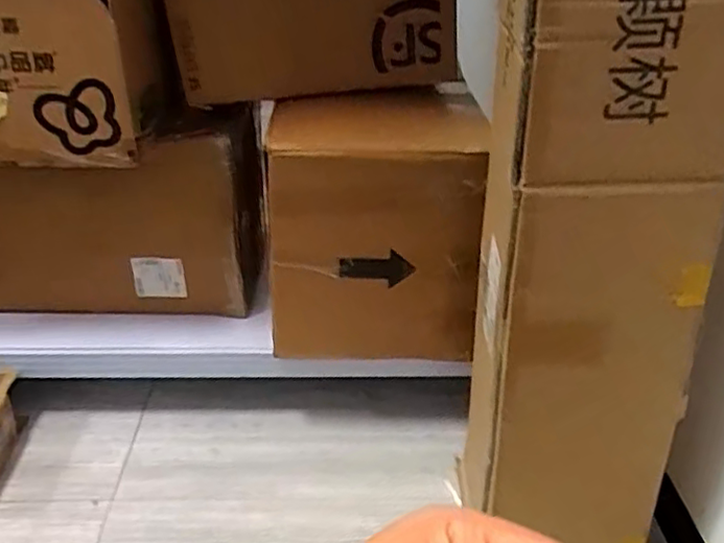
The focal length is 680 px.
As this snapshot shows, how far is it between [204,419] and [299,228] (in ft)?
1.261

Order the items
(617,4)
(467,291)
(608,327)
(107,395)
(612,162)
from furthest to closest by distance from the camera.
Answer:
(107,395) > (467,291) > (608,327) > (612,162) > (617,4)

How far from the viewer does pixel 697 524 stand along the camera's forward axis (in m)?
0.849

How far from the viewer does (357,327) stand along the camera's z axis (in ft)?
3.277

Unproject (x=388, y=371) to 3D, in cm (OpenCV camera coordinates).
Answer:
(4.1, 15.7, 106.5)

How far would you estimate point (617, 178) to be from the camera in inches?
23.53

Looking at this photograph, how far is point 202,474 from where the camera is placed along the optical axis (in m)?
1.028

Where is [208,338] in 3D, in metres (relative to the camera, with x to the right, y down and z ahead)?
(-0.243, 0.107, 1.069)

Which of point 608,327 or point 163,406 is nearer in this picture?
point 608,327

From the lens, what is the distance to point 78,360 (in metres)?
1.057

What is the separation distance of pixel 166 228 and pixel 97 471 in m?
0.386

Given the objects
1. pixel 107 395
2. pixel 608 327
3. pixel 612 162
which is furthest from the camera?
pixel 107 395

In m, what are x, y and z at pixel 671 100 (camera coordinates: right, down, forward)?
(0.260, -0.143, 0.567)

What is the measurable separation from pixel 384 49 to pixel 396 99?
76 millimetres

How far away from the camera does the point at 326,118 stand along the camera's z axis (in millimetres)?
973

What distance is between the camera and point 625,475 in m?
0.774

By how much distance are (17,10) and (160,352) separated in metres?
0.515

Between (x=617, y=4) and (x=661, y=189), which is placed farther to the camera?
(x=661, y=189)

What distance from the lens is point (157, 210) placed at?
1067mm

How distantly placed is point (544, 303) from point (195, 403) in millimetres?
665

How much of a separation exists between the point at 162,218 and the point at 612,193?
71.9cm

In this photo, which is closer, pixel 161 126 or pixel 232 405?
pixel 161 126

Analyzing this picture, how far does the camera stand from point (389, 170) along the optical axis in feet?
2.783
